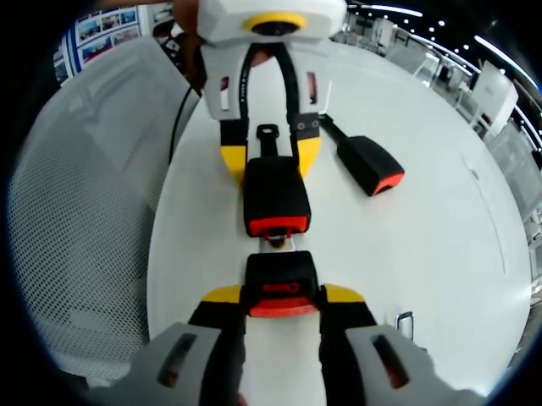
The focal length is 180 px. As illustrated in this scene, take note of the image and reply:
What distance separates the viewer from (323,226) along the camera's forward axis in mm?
157

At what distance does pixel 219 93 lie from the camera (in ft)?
0.351

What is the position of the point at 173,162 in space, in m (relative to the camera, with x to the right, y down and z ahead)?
(-0.130, -0.056, 0.192)

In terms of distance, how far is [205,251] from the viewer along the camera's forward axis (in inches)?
5.57

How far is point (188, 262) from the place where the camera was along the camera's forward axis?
0.136 metres

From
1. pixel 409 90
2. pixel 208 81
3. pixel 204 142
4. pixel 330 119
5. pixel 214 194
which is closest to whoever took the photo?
pixel 208 81

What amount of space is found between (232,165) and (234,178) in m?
0.033

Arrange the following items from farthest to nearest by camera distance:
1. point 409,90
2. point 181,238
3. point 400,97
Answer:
point 409,90 > point 400,97 > point 181,238

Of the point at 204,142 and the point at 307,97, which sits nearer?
the point at 307,97

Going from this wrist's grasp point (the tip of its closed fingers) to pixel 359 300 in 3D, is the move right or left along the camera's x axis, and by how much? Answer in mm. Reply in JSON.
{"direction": "right", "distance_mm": 40}

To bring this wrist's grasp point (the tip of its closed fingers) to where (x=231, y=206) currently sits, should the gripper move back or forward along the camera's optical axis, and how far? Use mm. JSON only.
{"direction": "forward", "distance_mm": 39}

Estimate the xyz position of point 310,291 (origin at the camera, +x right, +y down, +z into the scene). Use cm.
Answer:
(2.2, 5.4, 10.5)

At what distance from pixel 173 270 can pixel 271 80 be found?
393 mm

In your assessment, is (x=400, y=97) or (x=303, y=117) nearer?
(x=303, y=117)

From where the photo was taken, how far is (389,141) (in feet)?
0.749

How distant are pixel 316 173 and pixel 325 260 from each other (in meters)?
0.093

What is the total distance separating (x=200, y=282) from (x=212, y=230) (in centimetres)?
4.8

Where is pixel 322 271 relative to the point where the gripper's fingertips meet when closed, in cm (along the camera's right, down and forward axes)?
(3.3, -0.9, 1.1)

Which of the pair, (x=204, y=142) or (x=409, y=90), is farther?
(x=409, y=90)

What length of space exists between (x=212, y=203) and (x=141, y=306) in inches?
5.23

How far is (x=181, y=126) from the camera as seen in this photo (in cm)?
24.2

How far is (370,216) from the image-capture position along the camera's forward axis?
162mm

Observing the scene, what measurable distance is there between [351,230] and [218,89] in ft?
0.534

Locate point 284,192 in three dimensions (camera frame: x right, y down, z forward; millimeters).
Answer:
(5, -11, 137)

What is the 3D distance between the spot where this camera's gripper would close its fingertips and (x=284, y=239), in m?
0.040

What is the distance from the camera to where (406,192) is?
0.591ft

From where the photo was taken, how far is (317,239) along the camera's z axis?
0.151m
